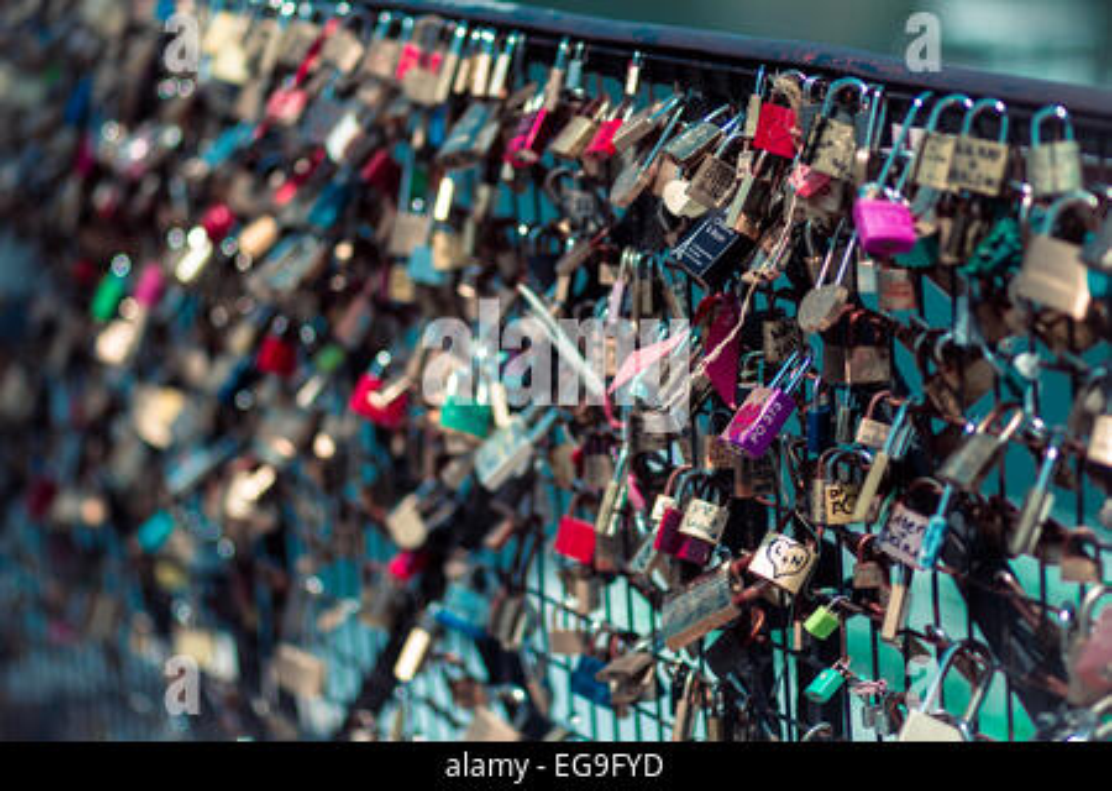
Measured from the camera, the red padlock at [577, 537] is 145 centimeters away.
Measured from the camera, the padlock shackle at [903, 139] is 114 centimeters away.
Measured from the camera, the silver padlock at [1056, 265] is 107 centimeters away.
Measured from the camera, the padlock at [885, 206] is 113 centimeters away.
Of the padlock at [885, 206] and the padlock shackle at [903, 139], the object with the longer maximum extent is the padlock.
